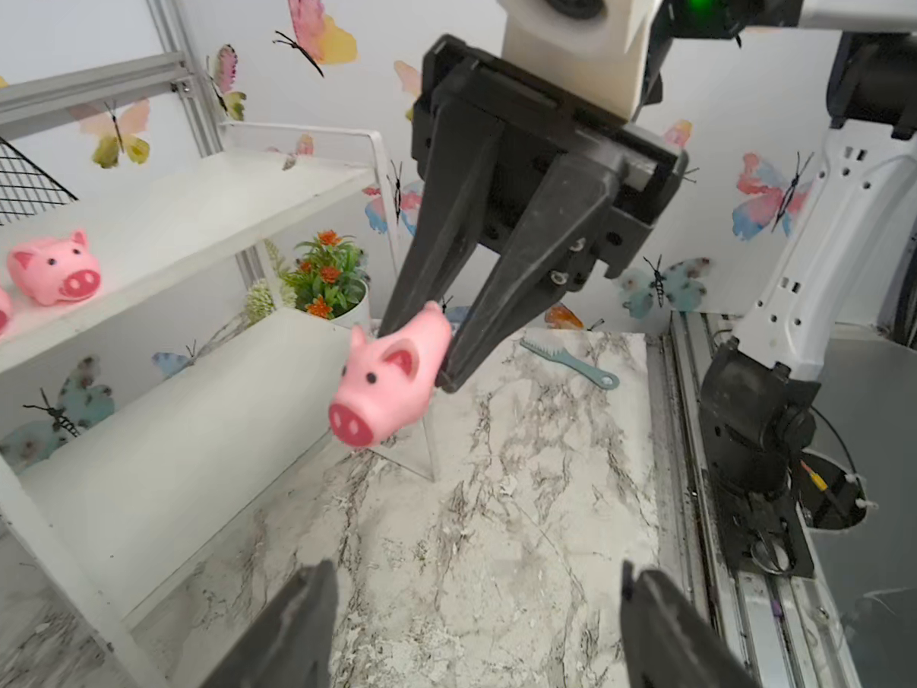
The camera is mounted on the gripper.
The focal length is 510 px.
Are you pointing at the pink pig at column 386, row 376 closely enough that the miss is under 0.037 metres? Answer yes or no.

yes

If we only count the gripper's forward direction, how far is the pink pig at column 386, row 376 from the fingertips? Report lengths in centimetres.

5

